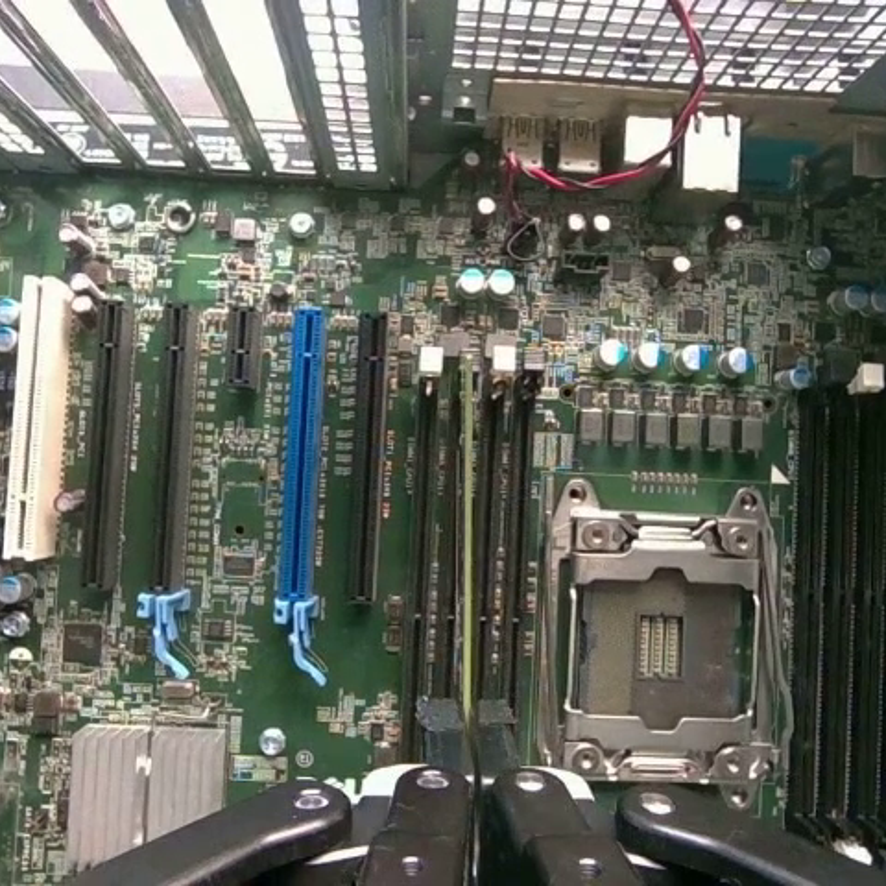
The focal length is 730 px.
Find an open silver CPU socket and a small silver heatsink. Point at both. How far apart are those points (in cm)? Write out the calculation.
Open silver CPU socket: pixel (663, 630), depth ≈ 23.4 cm
Small silver heatsink: pixel (144, 785), depth ≈ 22.1 cm
Gap across the image ≈ 16.9 cm
Depth gap = 23.4 − 22.1 = 1.3 cm
Straight-line distance = √(gap across the image² + depth gap²) = √(16.9² + 1.3²) = 16.9 cm
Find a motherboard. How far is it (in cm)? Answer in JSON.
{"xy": [231, 552], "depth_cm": 23.3}
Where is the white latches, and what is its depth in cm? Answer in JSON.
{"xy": [432, 360], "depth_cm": 21.7}
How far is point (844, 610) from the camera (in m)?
0.233
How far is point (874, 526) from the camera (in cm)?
23.6
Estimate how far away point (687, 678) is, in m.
0.232
